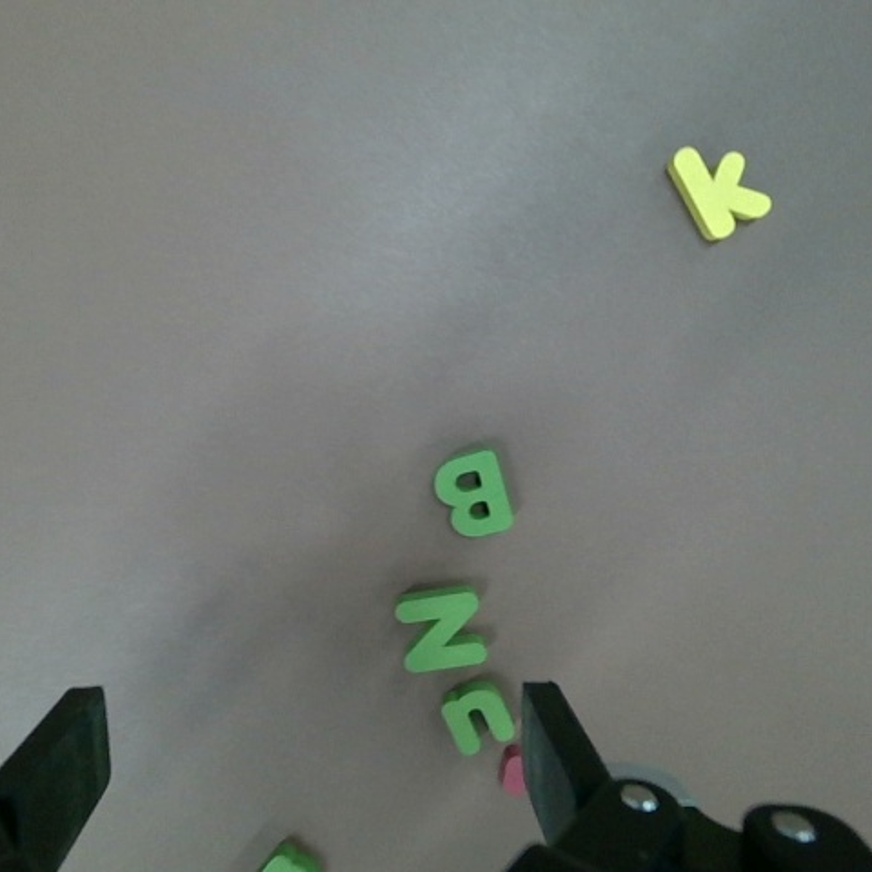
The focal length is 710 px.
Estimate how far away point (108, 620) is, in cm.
28.8
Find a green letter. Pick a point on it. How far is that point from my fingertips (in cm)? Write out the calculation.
Where the fingertips would meet: pixel (315, 695), depth ≈ 16.4 cm
Green letter: pixel (440, 649), depth ≈ 27.3 cm
Forward = object depth - fingertip depth = 27.3 - 16.4 = 10.9 cm
Right of the fingertips ≈ 4.1 cm
Down from the fingertips ≈ 2.2 cm
Total distance = √(forward² + right² + down²) = √(10.9² + 4.1² + 2.2²) = 11.9 cm
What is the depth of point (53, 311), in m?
0.271
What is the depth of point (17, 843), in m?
0.113
